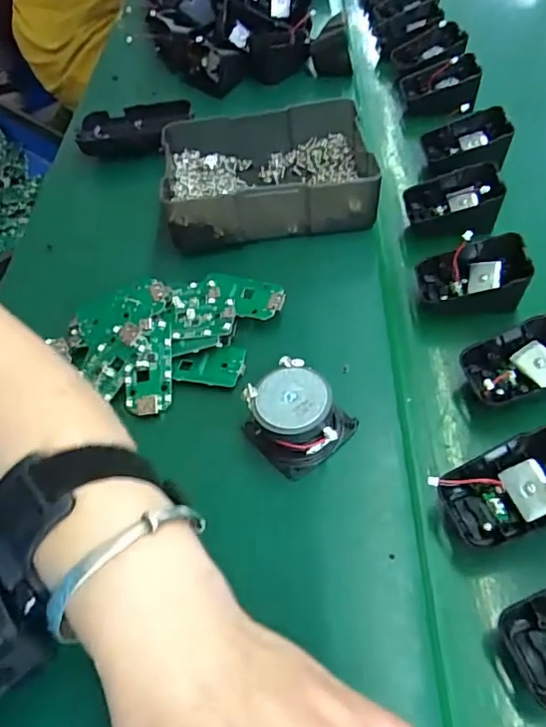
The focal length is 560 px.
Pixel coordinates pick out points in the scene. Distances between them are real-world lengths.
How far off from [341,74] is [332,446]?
1.428 feet

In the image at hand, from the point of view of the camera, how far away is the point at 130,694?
17.5cm

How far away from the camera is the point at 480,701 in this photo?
0.255 metres

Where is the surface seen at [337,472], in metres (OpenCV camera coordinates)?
(0.036, 0.062, 0.319)

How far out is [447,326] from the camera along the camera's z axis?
0.384m

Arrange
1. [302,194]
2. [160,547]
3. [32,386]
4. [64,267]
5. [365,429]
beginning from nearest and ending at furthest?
[160,547] → [32,386] → [365,429] → [302,194] → [64,267]

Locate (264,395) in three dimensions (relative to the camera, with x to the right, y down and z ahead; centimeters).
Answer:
(-0.5, 1.8, 31.3)

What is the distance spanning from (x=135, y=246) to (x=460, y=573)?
459mm

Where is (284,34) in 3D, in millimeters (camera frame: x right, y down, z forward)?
(12, -348, 596)

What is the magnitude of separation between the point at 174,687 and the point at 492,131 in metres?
0.452

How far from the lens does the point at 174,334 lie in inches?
14.76

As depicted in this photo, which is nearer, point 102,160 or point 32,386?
point 32,386

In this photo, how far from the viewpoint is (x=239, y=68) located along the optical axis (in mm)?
586

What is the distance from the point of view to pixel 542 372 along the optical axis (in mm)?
332

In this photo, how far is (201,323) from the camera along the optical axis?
1.233ft

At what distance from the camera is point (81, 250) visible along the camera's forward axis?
629mm

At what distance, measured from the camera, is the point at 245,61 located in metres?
0.583

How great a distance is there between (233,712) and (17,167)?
1.036 meters

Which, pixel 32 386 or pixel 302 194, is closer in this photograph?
pixel 32 386

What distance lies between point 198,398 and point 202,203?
145mm

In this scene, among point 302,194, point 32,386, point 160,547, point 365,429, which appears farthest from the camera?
point 302,194

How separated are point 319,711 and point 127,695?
2.45 inches

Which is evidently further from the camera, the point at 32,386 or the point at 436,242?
the point at 436,242
